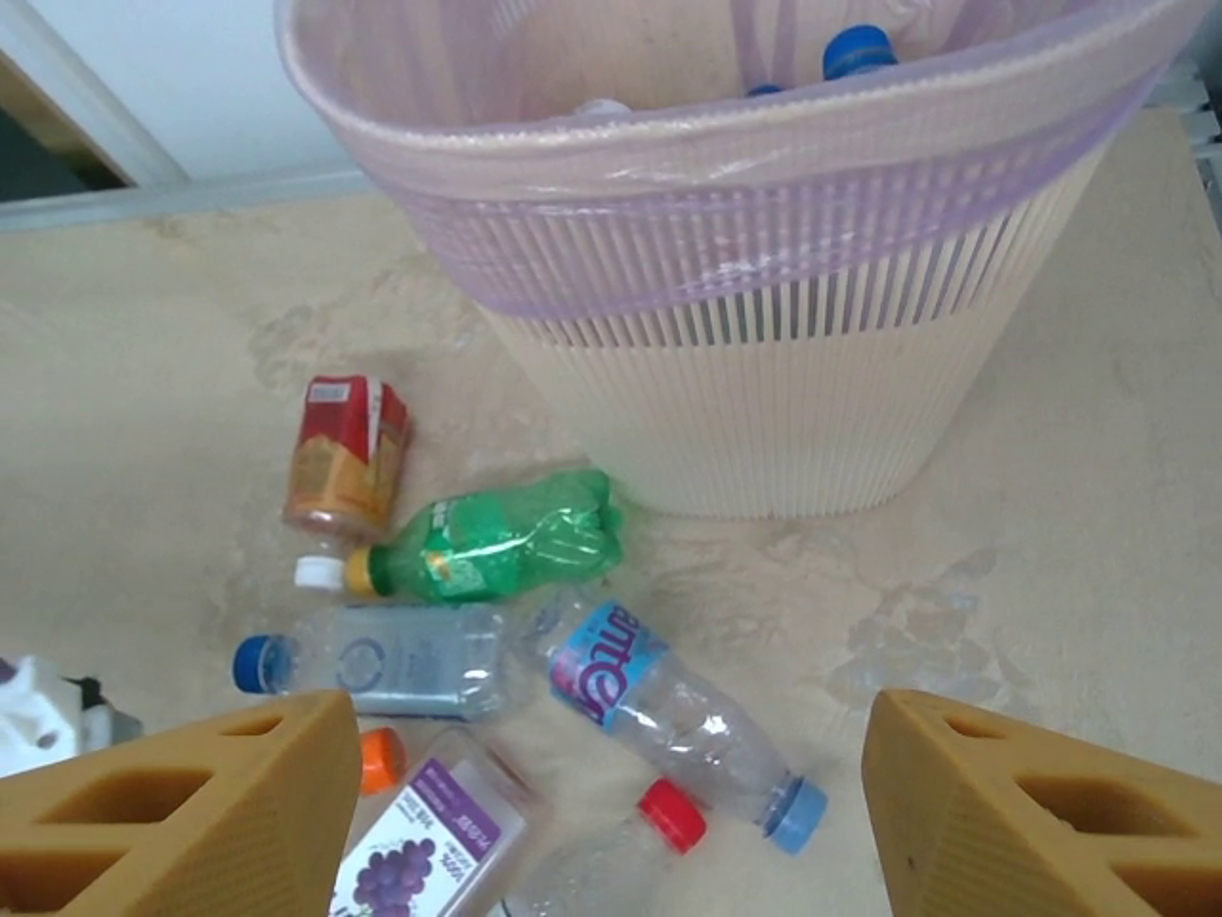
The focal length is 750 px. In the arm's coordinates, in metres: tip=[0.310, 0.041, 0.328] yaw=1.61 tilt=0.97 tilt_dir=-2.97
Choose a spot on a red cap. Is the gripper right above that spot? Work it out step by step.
Red cap: pixel (673, 812)
Going straight down, the gripper lands at: (734, 817)
Error right in the image ≈ -0.027 m
Error up in the image ≈ 0.001 m
Image right, in the arm's axes = (cos(yaw), sin(yaw)) = (cos(1.61), sin(1.61)) = (-0.039, 0.999)
Image up, in the arm's axes = (-sin(yaw), cos(yaw)) = (-0.999, -0.039)
Move = error right · image right + error up · image up = -0.027 · (-0.039, 0.999) + 0.001 · (-0.999, -0.039) = (0.000, -0.027) m
Target = tip + move = (0.310, 0.041) + (0.000, -0.027) = (0.310, 0.014) m
Distance to move = √(0.000² + (-0.027)²) = 0.027 m
Lined up (within 0.02 m)? 0.027 ≥ 0.02, so no
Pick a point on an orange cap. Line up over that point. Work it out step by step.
Orange cap: pixel (384, 759)
Going straight down, the gripper lands at: (734, 817)
Error right in the image ≈ -0.171 m
Error up in the image ≈ 0.026 m
Image right, in the arm's axes = (cos(yaw), sin(yaw)) = (cos(1.61), sin(1.61)) = (-0.039, 0.999)
Image up, in the arm's axes = (-sin(yaw), cos(yaw)) = (-0.999, -0.039)
Move = error right · image right + error up · image up = -0.171 · (-0.039, 0.999) + 0.026 · (-0.999, -0.039) = (-0.019, -0.172) m
Target = tip + move = (0.310, 0.041) + (-0.019, -0.172) = (0.291, -0.131) m
Distance to move = √((-0.019)² + (-0.172)²) = 0.173 m
Lined up before the move (within 0.02 m)? 0.173 ≥ 0.02, so no
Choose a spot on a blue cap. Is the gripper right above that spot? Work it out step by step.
Blue cap: pixel (863, 48)
Going straight down, the gripper lands at: (734, 817)
Error right in the image ≈ 0.088 m
Error up in the image ≈ 0.300 m
Image right, in the arm's axes = (cos(yaw), sin(yaw)) = (cos(1.61), sin(1.61)) = (-0.039, 0.999)
Image up, in the arm's axes = (-sin(yaw), cos(yaw)) = (-0.999, -0.039)
Move = error right · image right + error up · image up = 0.088 · (-0.039, 0.999) + 0.300 · (-0.999, -0.039) = (-0.303, 0.076) m
Target = tip + move = (0.310, 0.041) + (-0.303, 0.076) = (0.007, 0.117) m
Distance to move = √((-0.303)² + 0.076²) = 0.312 m
Lined up (within 0.02 m)? 0.312 ≥ 0.02, so no
